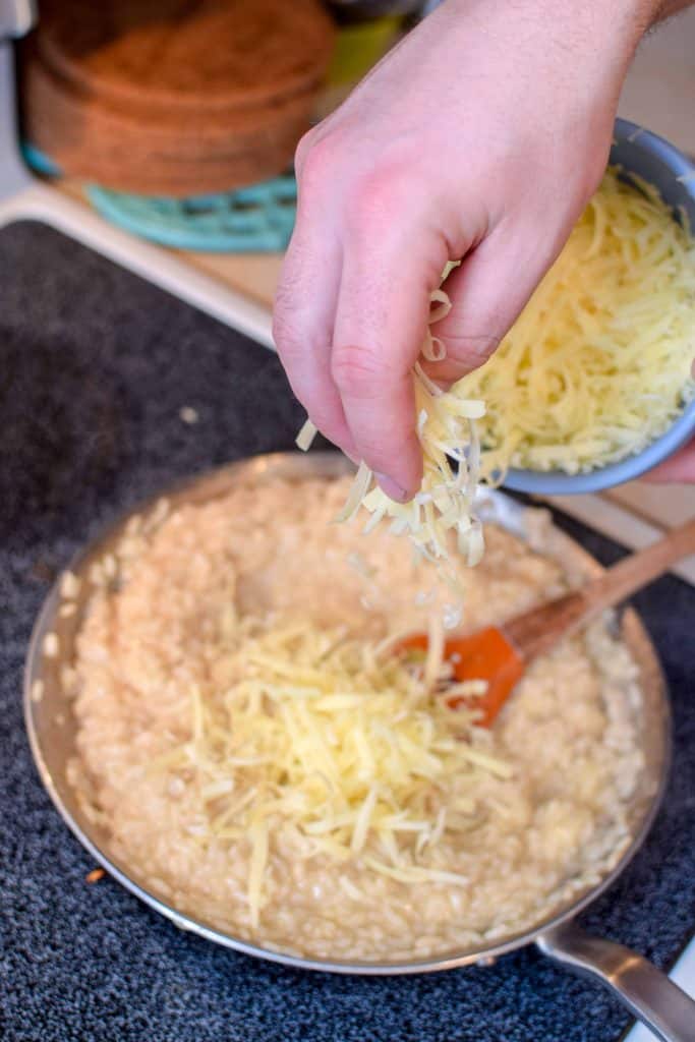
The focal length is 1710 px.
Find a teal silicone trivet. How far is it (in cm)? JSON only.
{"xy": [197, 213], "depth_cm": 99.8}
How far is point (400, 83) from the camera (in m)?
0.531
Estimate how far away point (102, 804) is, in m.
0.673
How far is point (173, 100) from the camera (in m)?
0.923
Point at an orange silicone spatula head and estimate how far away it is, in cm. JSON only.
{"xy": [479, 667], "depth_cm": 71.9}
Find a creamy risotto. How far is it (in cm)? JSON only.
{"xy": [392, 855], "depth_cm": 66.2}
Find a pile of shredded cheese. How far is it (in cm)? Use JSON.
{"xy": [332, 753], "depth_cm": 68.0}
